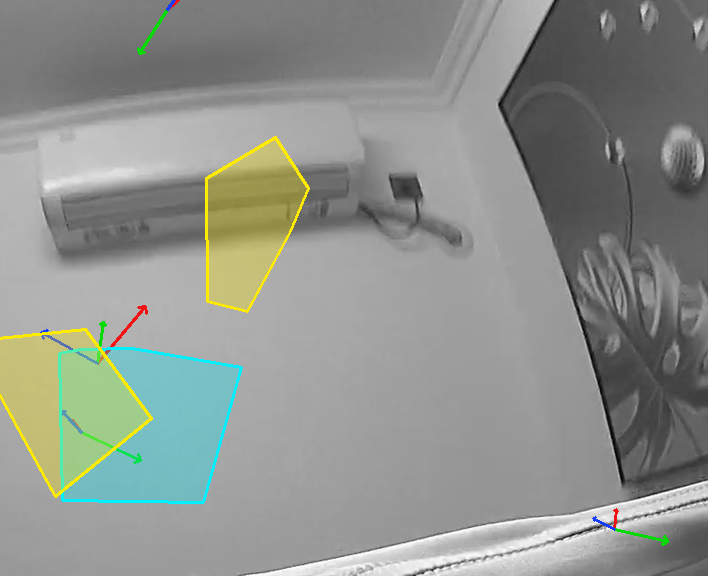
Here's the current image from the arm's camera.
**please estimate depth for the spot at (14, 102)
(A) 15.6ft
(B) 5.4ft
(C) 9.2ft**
B

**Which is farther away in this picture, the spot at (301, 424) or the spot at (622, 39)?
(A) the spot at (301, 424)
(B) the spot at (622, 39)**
A

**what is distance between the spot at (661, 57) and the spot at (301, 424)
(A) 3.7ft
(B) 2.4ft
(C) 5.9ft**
A

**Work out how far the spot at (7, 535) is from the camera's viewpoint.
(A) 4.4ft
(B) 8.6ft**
A

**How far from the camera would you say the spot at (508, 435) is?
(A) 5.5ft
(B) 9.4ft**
A

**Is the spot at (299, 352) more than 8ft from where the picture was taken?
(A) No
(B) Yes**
A

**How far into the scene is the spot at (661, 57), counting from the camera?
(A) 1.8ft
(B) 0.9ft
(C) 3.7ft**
C

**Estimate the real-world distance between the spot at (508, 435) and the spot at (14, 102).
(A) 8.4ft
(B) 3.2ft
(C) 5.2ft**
C

